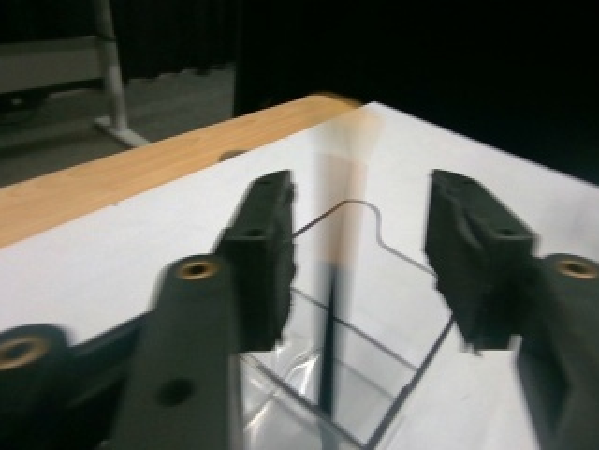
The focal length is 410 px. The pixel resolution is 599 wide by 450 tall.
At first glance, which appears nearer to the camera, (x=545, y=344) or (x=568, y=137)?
(x=545, y=344)

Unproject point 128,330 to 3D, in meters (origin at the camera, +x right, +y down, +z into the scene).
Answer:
(-0.030, 0.019, 0.074)

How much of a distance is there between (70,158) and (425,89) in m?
1.316

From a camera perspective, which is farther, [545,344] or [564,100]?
[564,100]

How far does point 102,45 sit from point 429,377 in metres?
1.683

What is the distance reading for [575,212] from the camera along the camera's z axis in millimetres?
396

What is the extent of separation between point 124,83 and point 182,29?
0.435 meters

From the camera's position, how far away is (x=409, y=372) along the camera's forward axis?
0.738ft

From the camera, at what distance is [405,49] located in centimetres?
105.3

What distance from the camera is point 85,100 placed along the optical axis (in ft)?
6.656

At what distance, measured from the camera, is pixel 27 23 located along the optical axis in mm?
1690

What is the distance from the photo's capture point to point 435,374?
226 millimetres

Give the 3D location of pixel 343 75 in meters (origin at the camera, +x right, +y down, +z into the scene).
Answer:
(0.137, -0.457, 1.240)

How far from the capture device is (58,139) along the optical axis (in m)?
1.692

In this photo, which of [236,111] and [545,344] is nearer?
[545,344]

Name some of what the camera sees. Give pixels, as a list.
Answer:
- dark handle (330, 345)

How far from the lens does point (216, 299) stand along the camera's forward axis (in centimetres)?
7.1

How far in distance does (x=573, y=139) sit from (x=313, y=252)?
770mm
